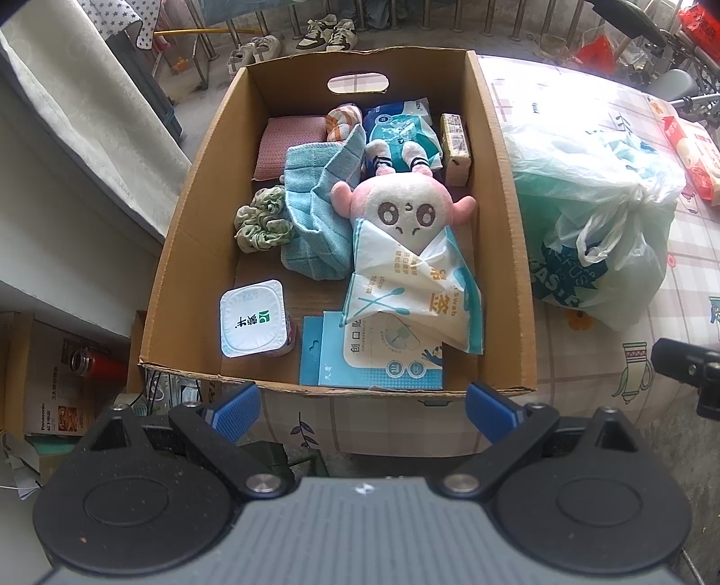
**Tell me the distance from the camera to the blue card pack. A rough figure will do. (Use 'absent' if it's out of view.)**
30 centimetres.

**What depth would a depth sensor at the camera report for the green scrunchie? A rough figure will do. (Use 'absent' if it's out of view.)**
33 centimetres.

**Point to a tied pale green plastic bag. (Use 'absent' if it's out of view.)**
column 594, row 212

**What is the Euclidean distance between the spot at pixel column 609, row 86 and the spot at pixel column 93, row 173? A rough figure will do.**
95 centimetres.

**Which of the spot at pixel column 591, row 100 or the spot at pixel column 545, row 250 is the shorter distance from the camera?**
The spot at pixel column 545, row 250.

